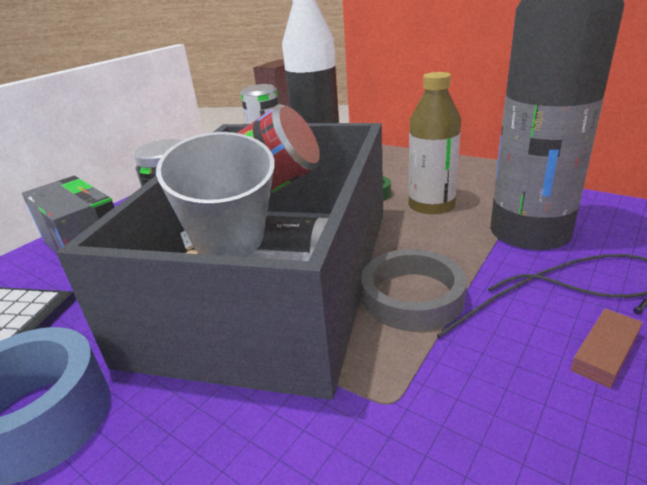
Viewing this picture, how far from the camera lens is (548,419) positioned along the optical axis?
1.081 ft

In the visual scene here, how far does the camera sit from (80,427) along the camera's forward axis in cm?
33.8

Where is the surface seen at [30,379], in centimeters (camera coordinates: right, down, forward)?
(-24.4, 11.4, 38.9)

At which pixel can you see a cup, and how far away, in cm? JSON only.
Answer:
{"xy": [218, 179], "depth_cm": 40.1}

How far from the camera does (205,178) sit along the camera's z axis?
0.40 m

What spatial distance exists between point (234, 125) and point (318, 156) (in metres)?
0.19

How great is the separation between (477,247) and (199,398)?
329 millimetres

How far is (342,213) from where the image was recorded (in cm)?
35.8

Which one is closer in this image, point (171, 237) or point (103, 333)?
point (103, 333)

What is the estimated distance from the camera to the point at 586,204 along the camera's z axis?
585 mm

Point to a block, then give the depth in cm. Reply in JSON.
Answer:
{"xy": [606, 347], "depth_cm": 36.3}

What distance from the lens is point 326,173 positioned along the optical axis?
0.58 m

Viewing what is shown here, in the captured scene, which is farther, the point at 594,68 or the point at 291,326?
the point at 594,68

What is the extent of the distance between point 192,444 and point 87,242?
0.563 ft

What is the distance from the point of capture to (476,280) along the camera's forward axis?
0.47 m

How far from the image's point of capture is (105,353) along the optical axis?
1.294ft

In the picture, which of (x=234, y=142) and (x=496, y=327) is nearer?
(x=234, y=142)

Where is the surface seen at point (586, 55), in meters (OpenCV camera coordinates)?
(0.226, -0.161, 0.402)

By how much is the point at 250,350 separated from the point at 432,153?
1.079 feet
